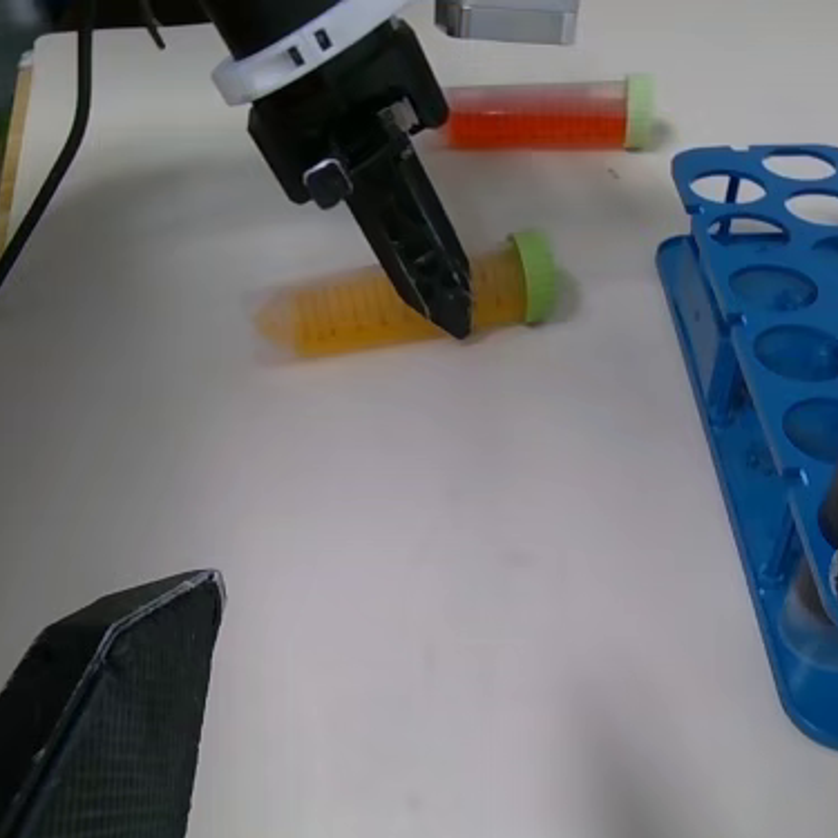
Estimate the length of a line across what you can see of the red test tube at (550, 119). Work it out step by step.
Real size ≈ 3.0 cm
Edges: (548, 86), (552, 148)
Apparent size = √((552 − 548)² + (148 − 86)²) = 62 px
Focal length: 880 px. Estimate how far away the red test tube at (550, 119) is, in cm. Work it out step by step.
Distance = focal length × real size ÷ apparent size = 880 × 3.0 ÷ 62 = 42.6 cm
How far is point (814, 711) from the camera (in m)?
0.222
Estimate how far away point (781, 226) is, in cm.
30.5
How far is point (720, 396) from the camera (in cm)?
29.6
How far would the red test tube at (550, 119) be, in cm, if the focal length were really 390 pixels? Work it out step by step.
Distance = focal length × real size ÷ apparent size = 390 × 3.0 ÷ 62 = 18.9 cm
